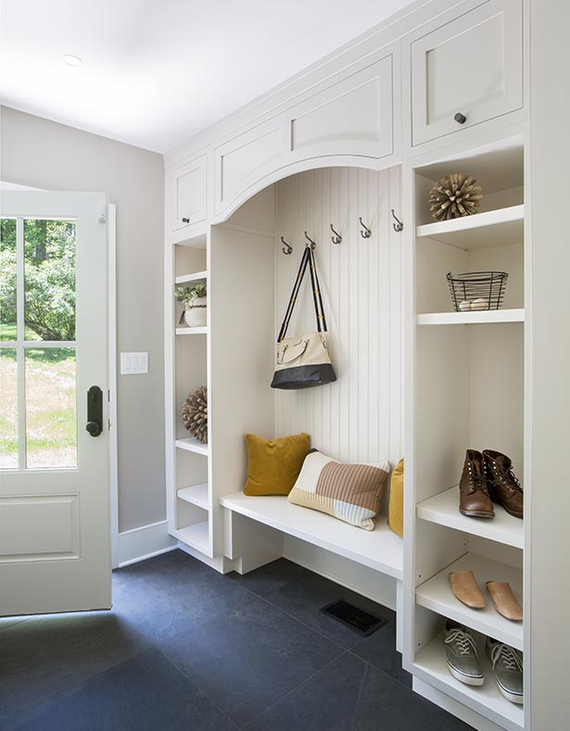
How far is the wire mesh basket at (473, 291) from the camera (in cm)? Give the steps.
Edge pixels: (446, 279), (508, 277)
Physical span parallel to the image plane ≈ 21.7 cm
Apparent span = √((508 − 446)² + (279 − 277)²) = 62 px
Focal length ≈ 470 px
Distance from the camera = focal length × physical span ÷ apparent span = 470 × 21.7 ÷ 62 = 164.5 cm
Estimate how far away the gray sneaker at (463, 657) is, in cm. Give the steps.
Edge pixels: (451, 620), (469, 686)
Physical span parallel to the image plane ≈ 23.7 cm
Apparent span = √((469 − 451)² + (686 − 620)²) = 68 px
Distance from the camera = focal length × physical span ÷ apparent span = 470 × 23.7 ÷ 68 = 163.8 cm
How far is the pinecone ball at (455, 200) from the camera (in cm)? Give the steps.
Edge pixels: (429, 196), (482, 196)
Physical span parallel to the image plane ≈ 18.1 cm
Apparent span = 482 − 429 = 53 px
Distance from the camera = focal length × physical span ÷ apparent span = 470 × 18.1 ÷ 53 = 160.5 cm
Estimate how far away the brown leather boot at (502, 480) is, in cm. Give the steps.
Edge pixels: (498, 452), (510, 515)
Physical span parallel to the image plane ≈ 23.0 cm
Apparent span = √((510 − 498)² + (515 − 452)²) = 64 px
Distance from the camera = focal length × physical span ÷ apparent span = 470 × 23.0 ÷ 64 = 168.9 cm
